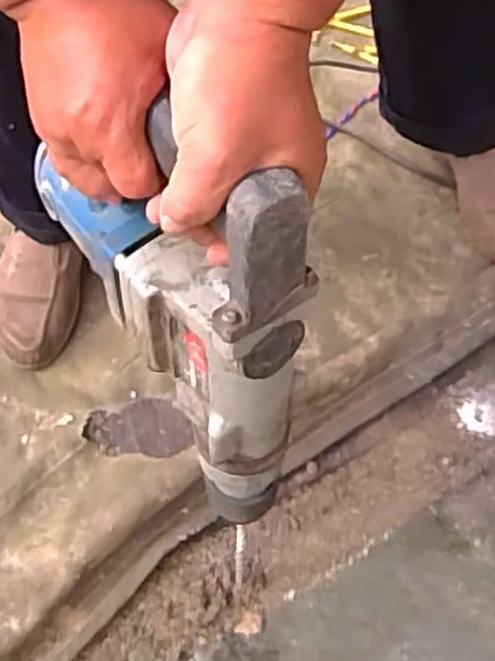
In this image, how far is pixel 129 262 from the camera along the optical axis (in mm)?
435

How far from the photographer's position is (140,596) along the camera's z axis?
2.436 feet

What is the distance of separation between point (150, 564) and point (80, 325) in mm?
272

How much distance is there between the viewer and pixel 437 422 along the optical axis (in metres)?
0.857

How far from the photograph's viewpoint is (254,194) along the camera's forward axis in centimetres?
32.9

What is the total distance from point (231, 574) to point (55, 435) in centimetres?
22.8

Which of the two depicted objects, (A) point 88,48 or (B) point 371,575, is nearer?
(A) point 88,48

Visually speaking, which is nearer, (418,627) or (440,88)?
(418,627)

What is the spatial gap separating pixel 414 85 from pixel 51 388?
0.537 meters

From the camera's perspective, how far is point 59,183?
0.497 metres

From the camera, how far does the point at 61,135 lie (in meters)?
0.375

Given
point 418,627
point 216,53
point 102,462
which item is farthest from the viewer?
point 102,462

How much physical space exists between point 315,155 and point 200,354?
0.137 m

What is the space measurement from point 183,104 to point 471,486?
1.987 ft

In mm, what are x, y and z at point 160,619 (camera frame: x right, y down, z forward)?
(-84, 268, 740)

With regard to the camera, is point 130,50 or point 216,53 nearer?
point 216,53

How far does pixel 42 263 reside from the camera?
82.5 cm

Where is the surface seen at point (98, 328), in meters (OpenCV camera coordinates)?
(-0.174, -0.004, 0.872)

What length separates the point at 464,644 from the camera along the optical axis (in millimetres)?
713

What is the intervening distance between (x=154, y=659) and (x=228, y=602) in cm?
8.4

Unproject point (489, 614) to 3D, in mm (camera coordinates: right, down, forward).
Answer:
(214, 250, 727)

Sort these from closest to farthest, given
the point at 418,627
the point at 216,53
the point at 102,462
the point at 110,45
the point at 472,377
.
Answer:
1. the point at 216,53
2. the point at 110,45
3. the point at 418,627
4. the point at 102,462
5. the point at 472,377

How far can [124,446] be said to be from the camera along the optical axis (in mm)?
812
